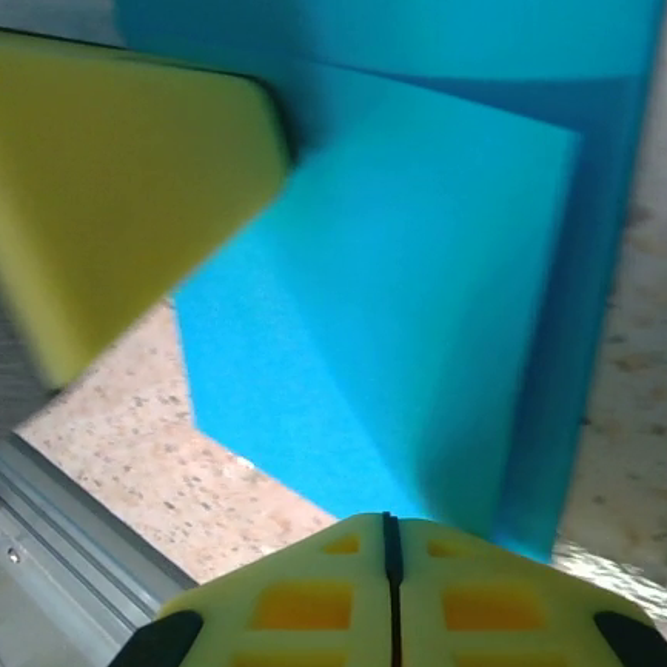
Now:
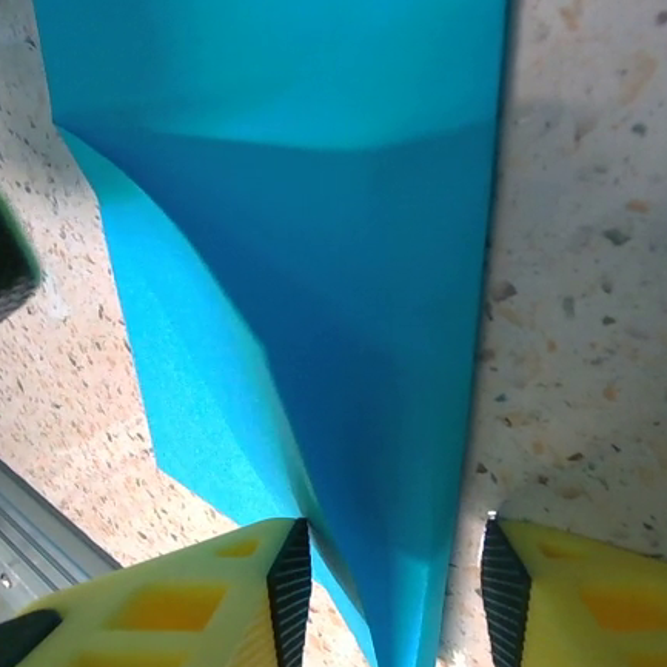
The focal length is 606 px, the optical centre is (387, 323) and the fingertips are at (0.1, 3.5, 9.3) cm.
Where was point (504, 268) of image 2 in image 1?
[640, 190]
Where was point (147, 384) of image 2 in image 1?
[191, 344]
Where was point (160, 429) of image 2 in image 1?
[202, 389]
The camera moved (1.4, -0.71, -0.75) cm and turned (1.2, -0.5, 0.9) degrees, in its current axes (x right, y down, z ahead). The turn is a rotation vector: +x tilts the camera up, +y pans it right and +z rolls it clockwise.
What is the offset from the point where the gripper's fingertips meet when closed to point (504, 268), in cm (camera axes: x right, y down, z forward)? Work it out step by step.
In image 1: (640, 190)
Lens distortion: small
Without the rotation = (640, 190) rotated by (-1.2, 0.5, -0.9) degrees = (643, 199)
Disparity in x = 643 - 504 = 139 px
Pixels from centre = 643 - 387 = 256 px
Depth = (focal length * move right - pixels from centre * move ahead) / disparity = (606 * 1.4 - 256 * (-0.75)) / 139 = (848.4 - (-192)) / 139 = 1040.4 / 139 = 7.5 cm
Right of the camera = (x - centre x) * depth / focal length = (504 - 387) * 7.5 / 606 = 1.4 cm
Down from the camera = (y - centre y) * depth / focal length = (268 - 323) * 7.5 / 606 = -0.7 cm
From the fingertips = (right, down, depth) - fingertips = (1.4, -0.7, 7.5) - (0.1, 3.5, 9.3) = (1.3, -4.2, -1.8) cm
Between the fingers? no
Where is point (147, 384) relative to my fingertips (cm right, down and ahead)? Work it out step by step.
In image 1: (191, 344)
Lens distortion: small
Without the rotation = (191, 344) rotated by (-1.2, 0.5, -0.9) degrees = (197, 360)
Disparity in x = 197 - 147 = 50 px
Pixels from centre = 197 - 387 = -190 px
Depth = (focal length * move right - pixels from centre * move ahead) / disparity = (606 * 1.4 - (-190) * (-0.75)) / 50 = (848.4 - 142.5) / 50 = 705.9 / 50 = 14.1 cm
Right of the camera = (x - centre x) * depth / focal length = (147 - 387) * 14.1 / 606 = -5.6 cm
Down from the camera = (y - centre y) * depth / focal length = (384 - 323) * 14.1 / 606 = 1.4 cm
From the fingertips = (right, down, depth) - fingertips = (-5.6, 1.4, 14.1) - (0.1, 3.5, 9.3) = (-5.7, -2.1, 4.8) cm
Between the fingers? no
